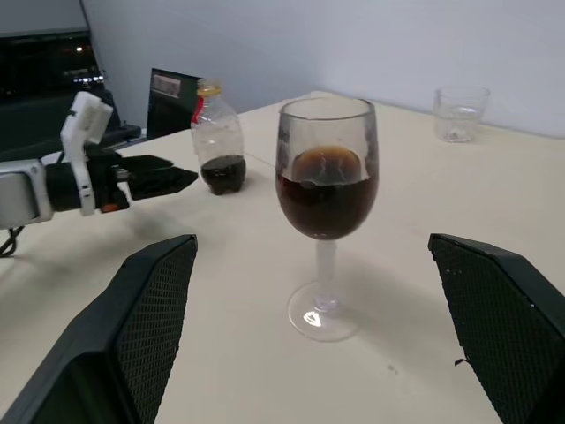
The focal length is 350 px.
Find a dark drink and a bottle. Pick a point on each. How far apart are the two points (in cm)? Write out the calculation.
Dark drink: at (224, 171), depth ≈ 47.3 cm
Bottle: at (216, 128), depth ≈ 45.0 cm
Difference in the image plane ≈ 5.4 cm
Depth difference = 47.3 - 45.0 = 2.3 cm
Distance = √(difference in the image plane² + depth difference²) = √(5.4² + 2.3²) = 5.9 cm
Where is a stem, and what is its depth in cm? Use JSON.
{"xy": [324, 299], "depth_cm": 30.4}
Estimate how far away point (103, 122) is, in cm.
36.1
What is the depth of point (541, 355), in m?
0.061
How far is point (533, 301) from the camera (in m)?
0.063
